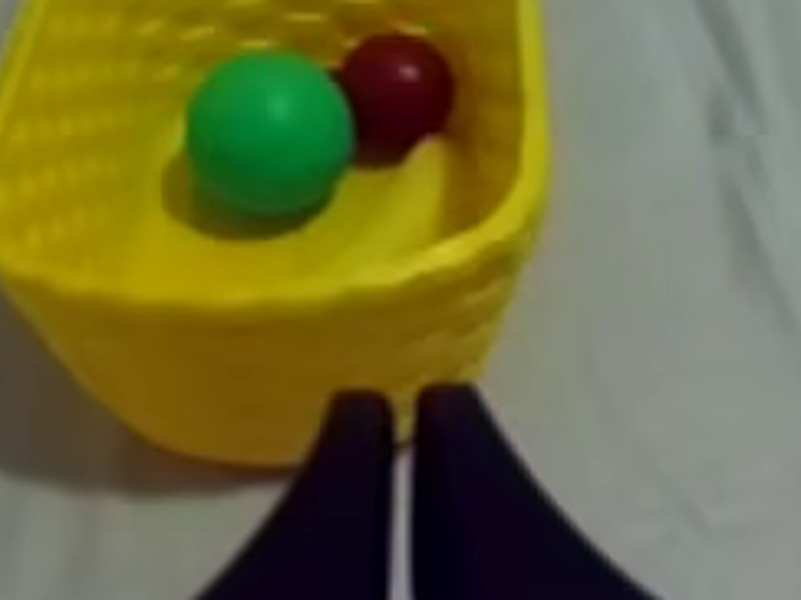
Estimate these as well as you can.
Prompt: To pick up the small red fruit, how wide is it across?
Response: 47 mm

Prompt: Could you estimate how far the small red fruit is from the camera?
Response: 522 mm

